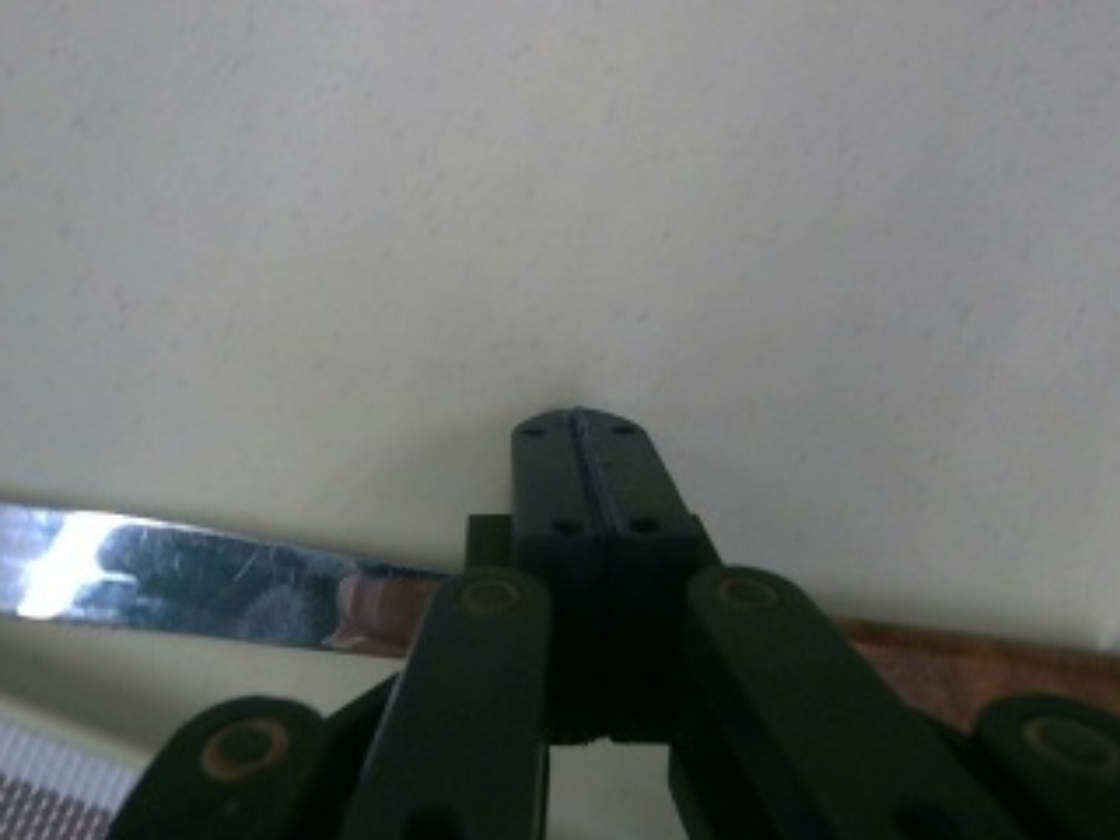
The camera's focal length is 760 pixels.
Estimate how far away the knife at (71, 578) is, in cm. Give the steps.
Real size: about 1.7 cm
Opposite edges: (67, 619), (80, 511)
Size in pixels = sqrt((80 - 67)^2 + (619 - 511)^2) = 109 px
Distance from the camera = focal length * real size / size in pixels = 760 * 1.7 / 109 = 11.9 cm
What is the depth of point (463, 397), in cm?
11.7
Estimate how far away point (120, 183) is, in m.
0.108
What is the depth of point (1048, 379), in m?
0.124
